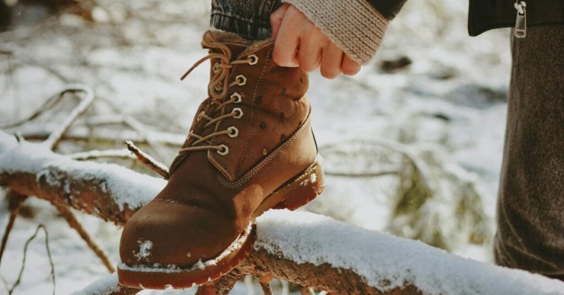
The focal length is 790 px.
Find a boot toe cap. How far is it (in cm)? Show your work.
Position in the image: (174, 235)
Edge pixels: (120, 241), (237, 230)
Span in the image = sqrt((237 - 120)^2 + (241 - 230)^2) = 118 px
True span ≈ 10.2 cm
Depth = focal length * true span / span in the image = 790 * 10.2 / 118 = 68.3 cm
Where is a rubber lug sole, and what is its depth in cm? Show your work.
Position in the image: (232, 258)
Edge pixels: (127, 286), (324, 179)
Span in the image = sqrt((324 - 127)^2 + (286 - 179)^2) = 224 px
True span ≈ 19.8 cm
Depth = focal length * true span / span in the image = 790 * 19.8 / 224 = 69.8 cm
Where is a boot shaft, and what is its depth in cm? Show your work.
Position in the image: (251, 103)
Edge pixels: (236, 179), (259, 41)
Span in the image = sqrt((259 - 236)^2 + (179 - 41)^2) = 140 px
True span ≈ 13.6 cm
Depth = focal length * true span / span in the image = 790 * 13.6 / 140 = 76.7 cm
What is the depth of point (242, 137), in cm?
76.5
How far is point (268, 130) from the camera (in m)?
0.774
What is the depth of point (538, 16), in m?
0.719
